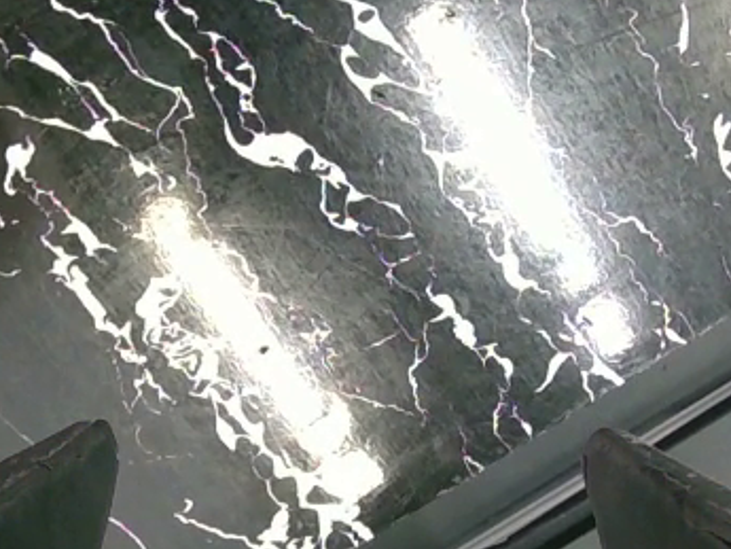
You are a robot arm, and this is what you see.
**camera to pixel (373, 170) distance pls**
35.1 centimetres

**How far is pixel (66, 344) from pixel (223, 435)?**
7.9 centimetres

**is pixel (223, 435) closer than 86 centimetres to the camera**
yes

